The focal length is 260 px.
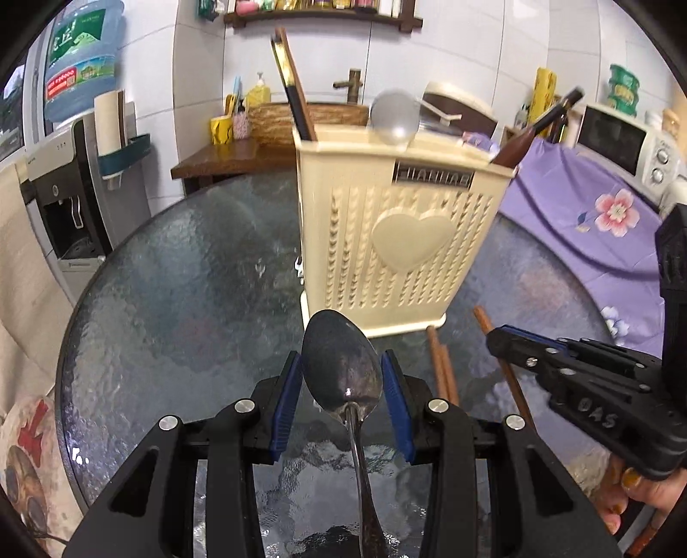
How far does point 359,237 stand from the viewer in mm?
151

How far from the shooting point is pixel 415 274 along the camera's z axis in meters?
0.184

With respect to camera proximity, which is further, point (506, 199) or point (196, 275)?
point (506, 199)

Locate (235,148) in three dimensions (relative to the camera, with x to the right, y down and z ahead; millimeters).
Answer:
(-351, -455, 719)

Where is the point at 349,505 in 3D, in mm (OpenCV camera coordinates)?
(4, 135, 123)

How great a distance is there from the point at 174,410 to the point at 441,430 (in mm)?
188

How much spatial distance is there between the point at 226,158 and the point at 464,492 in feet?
2.674

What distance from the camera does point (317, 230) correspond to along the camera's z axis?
144 millimetres

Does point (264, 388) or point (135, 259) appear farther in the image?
point (135, 259)

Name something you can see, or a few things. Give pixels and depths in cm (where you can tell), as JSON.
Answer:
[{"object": "round glass table", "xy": [180, 300]}, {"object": "metal spoon", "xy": [341, 365], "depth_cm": 11.0}, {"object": "wooden counter", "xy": [227, 159], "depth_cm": 62.5}, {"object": "purple flowered cloth", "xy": [579, 223]}, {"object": "cream plastic utensil holder", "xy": [395, 240], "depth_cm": 15.6}, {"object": "microwave", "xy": [622, 146]}]

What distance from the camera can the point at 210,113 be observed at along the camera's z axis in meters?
0.744

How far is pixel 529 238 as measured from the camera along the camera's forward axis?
1.390ft

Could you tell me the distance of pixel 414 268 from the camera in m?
0.179

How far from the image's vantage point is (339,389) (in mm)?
104

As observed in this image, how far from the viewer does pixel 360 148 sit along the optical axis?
11.3 centimetres

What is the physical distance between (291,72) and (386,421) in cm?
24.6

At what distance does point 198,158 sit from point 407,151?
800 mm
